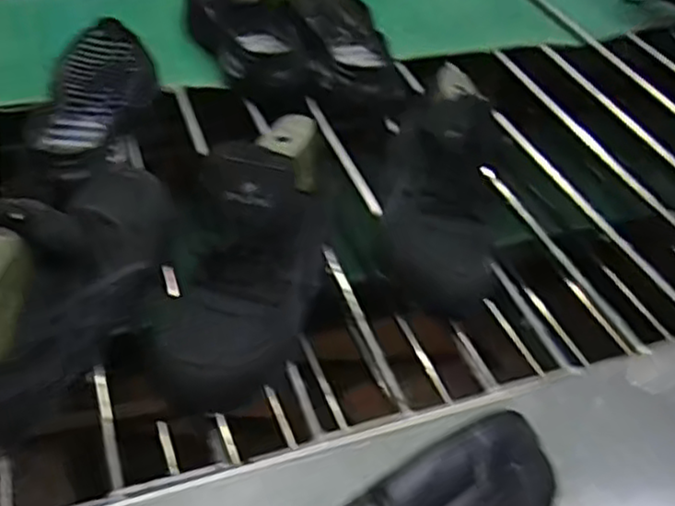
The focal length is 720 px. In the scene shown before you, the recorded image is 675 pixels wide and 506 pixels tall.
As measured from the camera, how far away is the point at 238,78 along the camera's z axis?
2.713ft

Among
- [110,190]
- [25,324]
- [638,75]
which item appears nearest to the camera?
[25,324]

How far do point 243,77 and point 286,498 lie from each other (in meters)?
0.535

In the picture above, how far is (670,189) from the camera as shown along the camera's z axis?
0.757 m

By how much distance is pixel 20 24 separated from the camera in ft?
2.886

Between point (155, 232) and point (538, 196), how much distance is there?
0.406 metres

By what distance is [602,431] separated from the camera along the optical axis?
489 mm

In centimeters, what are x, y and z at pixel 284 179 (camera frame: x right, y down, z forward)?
(-4.0, -5.5, 53.2)

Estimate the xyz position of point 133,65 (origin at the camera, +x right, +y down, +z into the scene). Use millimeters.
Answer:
(-229, -211, 794)

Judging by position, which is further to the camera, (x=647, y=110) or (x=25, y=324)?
(x=647, y=110)

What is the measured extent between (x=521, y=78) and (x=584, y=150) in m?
0.148

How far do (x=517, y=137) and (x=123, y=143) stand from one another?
0.431 metres

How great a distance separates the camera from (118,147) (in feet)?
2.344

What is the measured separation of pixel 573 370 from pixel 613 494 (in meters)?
0.121

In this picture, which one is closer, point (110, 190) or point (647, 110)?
point (110, 190)

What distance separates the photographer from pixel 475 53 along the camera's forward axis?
0.933 metres

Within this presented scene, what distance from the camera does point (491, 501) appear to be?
0.341 metres

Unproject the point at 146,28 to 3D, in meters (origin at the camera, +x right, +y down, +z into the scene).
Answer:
(-0.246, -0.291, 0.912)

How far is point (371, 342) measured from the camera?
0.576 meters

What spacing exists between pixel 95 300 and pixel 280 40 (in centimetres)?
44.5

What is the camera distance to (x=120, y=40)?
2.698 ft

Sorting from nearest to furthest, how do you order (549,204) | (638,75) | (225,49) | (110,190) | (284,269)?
(284,269)
(110,190)
(549,204)
(225,49)
(638,75)

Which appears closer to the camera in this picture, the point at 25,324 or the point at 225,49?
the point at 25,324
